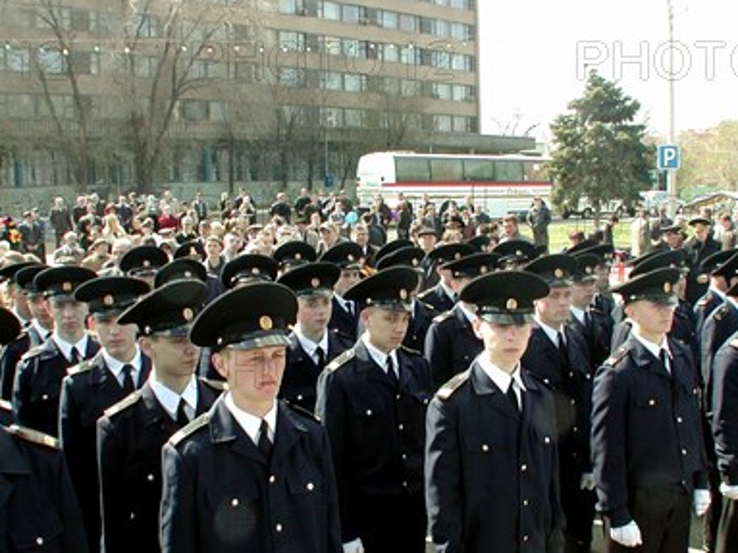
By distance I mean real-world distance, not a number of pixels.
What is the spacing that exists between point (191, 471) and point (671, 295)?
3108 mm

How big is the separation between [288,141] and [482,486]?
6268 cm

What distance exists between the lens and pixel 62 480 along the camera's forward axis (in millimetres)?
3219

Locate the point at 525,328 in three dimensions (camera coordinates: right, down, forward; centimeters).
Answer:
(73, 24, 432)

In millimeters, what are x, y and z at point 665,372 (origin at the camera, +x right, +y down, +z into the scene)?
(1664, 541, 5146)

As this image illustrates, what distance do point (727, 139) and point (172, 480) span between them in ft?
218

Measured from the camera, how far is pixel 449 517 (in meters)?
4.13

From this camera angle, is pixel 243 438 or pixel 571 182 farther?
pixel 571 182

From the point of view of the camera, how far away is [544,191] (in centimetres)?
5568

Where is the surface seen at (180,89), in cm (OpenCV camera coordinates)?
(-1041, -1028, 5158)

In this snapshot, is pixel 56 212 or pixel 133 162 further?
pixel 133 162

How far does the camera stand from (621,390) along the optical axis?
5.08 meters

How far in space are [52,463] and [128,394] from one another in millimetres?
1716

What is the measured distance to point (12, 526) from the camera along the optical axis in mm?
3018

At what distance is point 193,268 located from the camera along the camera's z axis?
8009mm

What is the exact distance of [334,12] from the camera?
245 feet

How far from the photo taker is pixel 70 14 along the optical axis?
4989 cm

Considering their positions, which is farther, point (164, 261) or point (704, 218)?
point (704, 218)

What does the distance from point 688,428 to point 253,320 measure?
2.82m

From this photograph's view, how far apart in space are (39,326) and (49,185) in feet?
178

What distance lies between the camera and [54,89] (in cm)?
5271

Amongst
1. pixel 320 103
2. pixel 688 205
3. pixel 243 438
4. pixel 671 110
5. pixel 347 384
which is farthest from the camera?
pixel 320 103

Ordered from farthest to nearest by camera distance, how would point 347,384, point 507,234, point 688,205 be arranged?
point 688,205 > point 507,234 > point 347,384
